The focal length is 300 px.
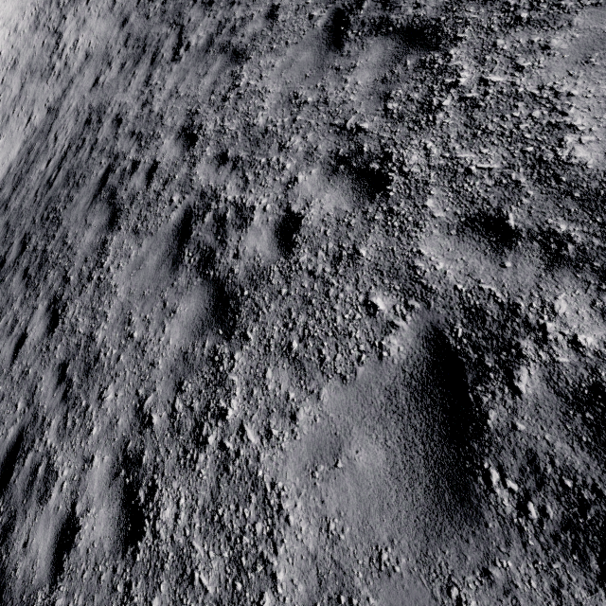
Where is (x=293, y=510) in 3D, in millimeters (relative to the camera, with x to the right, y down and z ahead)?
(-74, 1553, 2264)

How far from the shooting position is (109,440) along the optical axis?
351cm

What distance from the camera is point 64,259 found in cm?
629

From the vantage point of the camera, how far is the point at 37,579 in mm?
3178

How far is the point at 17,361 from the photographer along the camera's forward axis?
5.46m

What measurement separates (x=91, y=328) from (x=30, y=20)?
74.2ft

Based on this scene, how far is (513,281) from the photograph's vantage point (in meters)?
2.18

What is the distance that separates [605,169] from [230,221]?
3.71 meters

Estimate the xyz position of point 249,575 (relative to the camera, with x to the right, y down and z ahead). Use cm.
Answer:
(-39, 200, 223)

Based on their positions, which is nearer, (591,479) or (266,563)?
(591,479)

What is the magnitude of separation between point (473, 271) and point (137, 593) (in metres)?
3.86

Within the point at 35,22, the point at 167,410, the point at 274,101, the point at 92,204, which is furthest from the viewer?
the point at 35,22

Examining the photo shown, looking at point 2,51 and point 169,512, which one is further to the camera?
point 2,51

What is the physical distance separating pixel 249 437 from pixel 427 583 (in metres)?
1.57

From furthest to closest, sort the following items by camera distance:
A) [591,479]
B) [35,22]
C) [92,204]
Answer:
[35,22] > [92,204] > [591,479]

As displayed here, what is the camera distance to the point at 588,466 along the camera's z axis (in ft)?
5.39

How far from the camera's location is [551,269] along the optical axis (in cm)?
210

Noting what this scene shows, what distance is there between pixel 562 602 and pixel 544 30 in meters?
4.49

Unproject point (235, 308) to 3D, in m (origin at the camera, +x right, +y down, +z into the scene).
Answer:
(-0.76, 0.06, 3.40)

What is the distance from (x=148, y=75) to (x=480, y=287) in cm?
1052

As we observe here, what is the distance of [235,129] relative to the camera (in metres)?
5.05

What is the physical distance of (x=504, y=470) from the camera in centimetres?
180

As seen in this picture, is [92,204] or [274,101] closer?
[274,101]
